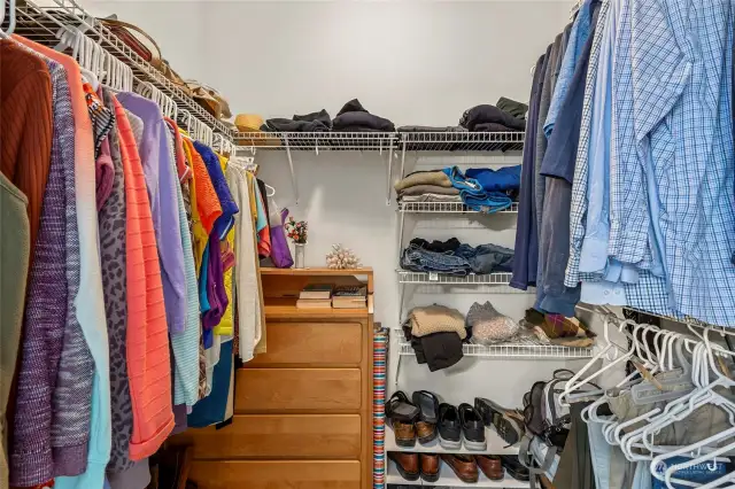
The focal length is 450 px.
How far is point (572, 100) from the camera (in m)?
1.185
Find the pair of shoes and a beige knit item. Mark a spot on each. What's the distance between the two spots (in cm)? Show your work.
Pair of shoes: pixel (473, 466), depth: about 207.5 cm
Beige knit item: pixel (425, 179), depth: about 215.8 cm
Offset in the image plane: about 135.7 cm
Depth offset = 215.8 - 207.5 = 8.3 cm
Distance = sqrt(offset in the image plane^2 + depth offset^2) = sqrt(135.7^2 + 8.3^2) = 136.0 cm
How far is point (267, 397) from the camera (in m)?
1.985
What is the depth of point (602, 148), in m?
1.113
